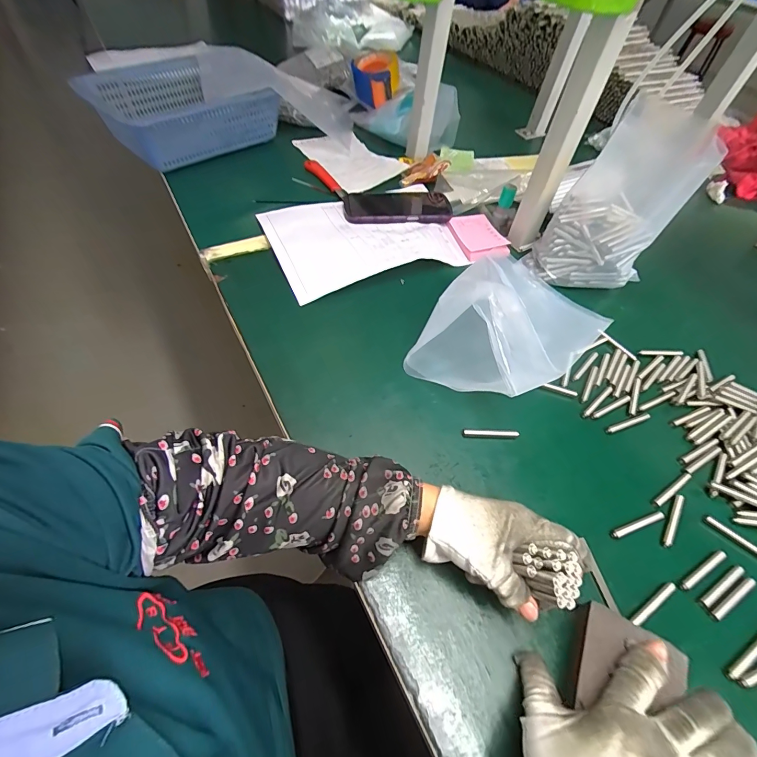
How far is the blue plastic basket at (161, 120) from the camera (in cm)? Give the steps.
Endpoints: (106, 126), (276, 93)
Actual size: about 30.6 cm
Size in the image = sqrt((276 - 106)^2 + (126 - 93)^2) = 173 px
Focal length: about 390 px
Distance = focal length * actual size / size in the image = 390 * 30.6 / 173 = 69.0 cm
